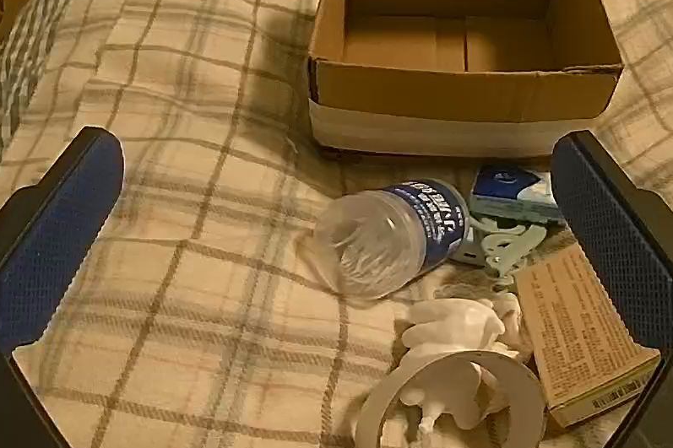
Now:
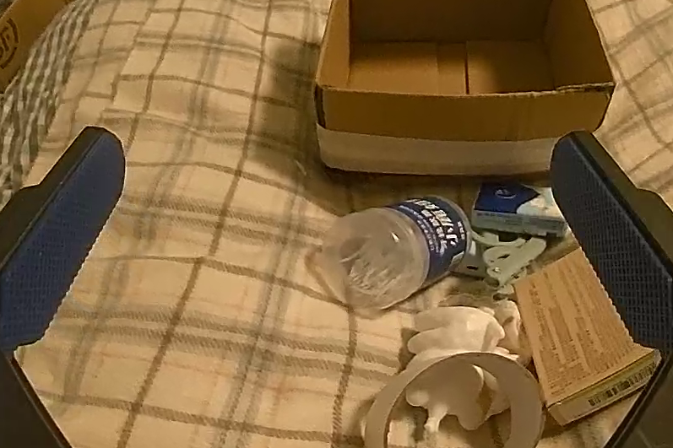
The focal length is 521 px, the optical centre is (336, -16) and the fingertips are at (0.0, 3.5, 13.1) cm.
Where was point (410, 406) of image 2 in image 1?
[404, 405]
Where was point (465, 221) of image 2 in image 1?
[463, 206]
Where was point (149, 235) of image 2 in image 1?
[131, 216]
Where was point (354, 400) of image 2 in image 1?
[344, 397]
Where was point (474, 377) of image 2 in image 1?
[473, 375]
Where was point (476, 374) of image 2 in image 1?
[474, 371]
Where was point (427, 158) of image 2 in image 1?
[424, 138]
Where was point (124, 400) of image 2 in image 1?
[100, 394]
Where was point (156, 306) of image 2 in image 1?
[136, 293]
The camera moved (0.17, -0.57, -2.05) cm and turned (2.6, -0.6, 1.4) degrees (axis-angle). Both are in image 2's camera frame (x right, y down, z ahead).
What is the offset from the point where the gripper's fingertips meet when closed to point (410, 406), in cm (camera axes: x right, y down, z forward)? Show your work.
In image 1: (404, 405)
Lens distortion: too large to triangulate
Depth by eye ≈ 20.1 cm
Right of the camera ≈ 3.9 cm
Down from the camera ≈ 21.8 cm
From the fingertips = (right, down, depth) − fingertips = (3.9, 21.8, 20.1) − (0.0, 3.5, 13.1) = (3.9, 18.3, 7.0) cm
Would the fingertips close on that exact spot? no
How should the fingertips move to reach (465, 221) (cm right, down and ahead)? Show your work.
In image 1: (463, 206)
Lens distortion: significant, but it mostly cancels in the depth
Corrected for the turn = (463, 206) rotated by (-2.6, 0.6, -1.4) degrees = (477, 232)
Parallax in x = 477 − 465 = 12 px
Pixels from centre = 477 − 336 = 141 px
Depth = (focal length × move right − pixels from centre × move ahead) ÷ parallax = (521 × 0.17 − 141 × (-2.05)) ÷ 12 = (88.57 − (-289.05)) ÷ 12 = 377.62 ÷ 12 = 31.5 cm
Right of the camera ≈ 8.7 cm
Down from the camera ≈ 15.8 cm
From the fingertips = (right, down, depth) − fingertips = (8.7, 15.8, 31.5) − (0.0, 3.5, 13.1) = (8.7, 12.3, 18.4) cm
Would the fingertips close on that exact spot? no
